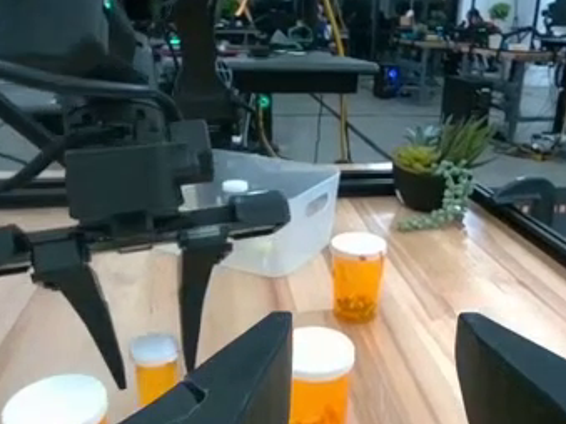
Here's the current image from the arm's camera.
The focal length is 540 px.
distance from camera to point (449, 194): 0.67 meters.
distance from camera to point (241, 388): 0.07 meters.
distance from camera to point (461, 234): 0.63 meters.
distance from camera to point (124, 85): 0.29 meters.
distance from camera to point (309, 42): 1.50 meters.
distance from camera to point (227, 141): 0.74 meters.
